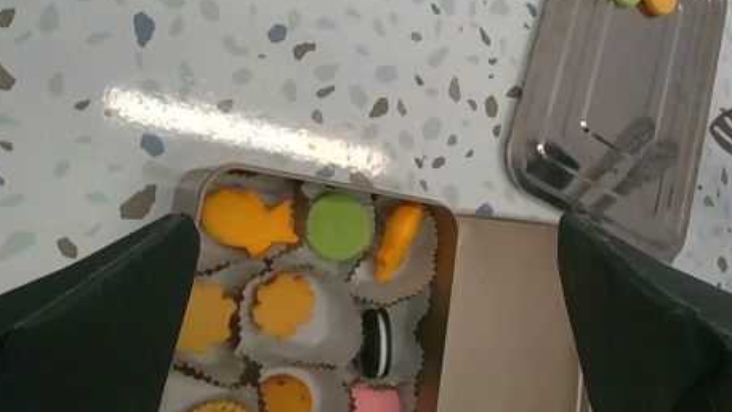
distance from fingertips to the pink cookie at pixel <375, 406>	328 mm
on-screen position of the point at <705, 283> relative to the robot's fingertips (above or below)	below
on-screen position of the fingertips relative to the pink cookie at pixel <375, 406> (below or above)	above
